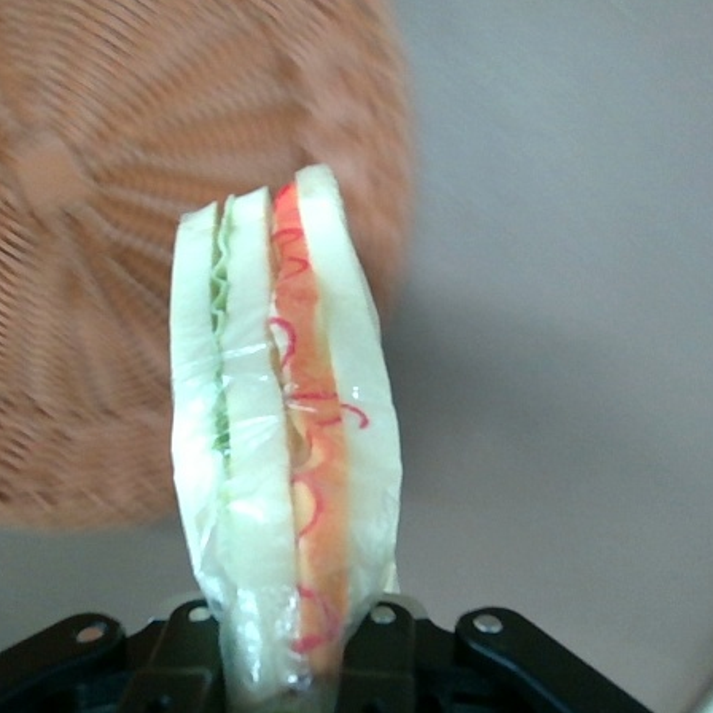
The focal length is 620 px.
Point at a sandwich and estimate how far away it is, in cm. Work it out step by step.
Location: (284, 457)
Edge pixels: (173, 480), (398, 437)
Size in the image = sqrt((398 - 173)**2 + (480 - 437)**2) = 229 px
Actual size ~ 4.7 cm
Depth = focal length * actual size / size in the image = 620 * 4.7 / 229 = 12.7 cm
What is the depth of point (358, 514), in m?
0.119
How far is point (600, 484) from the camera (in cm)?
29.7
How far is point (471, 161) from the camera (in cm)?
26.1
